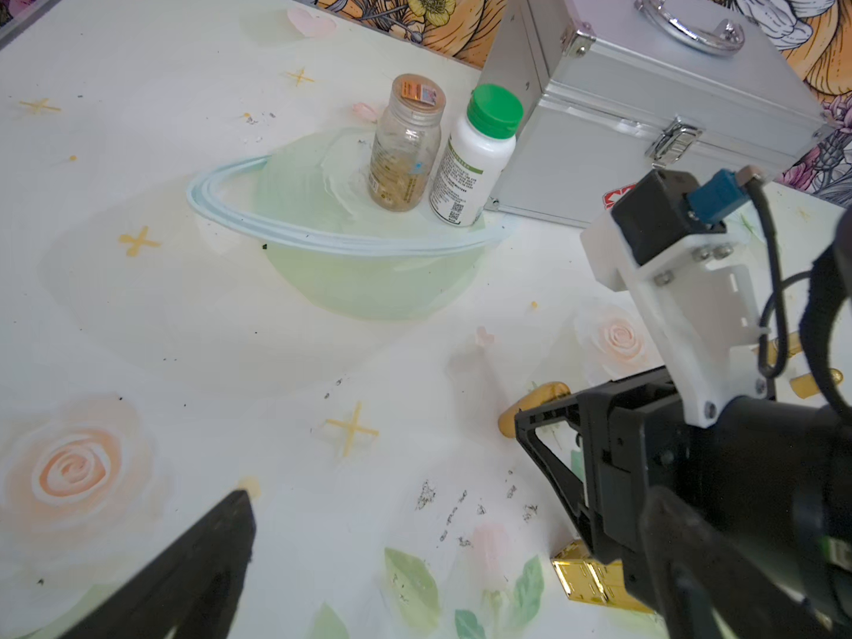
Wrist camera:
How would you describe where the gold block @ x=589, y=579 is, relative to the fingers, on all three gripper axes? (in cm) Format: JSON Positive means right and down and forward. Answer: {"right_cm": 7.7, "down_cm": 15.1, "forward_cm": 6.9}
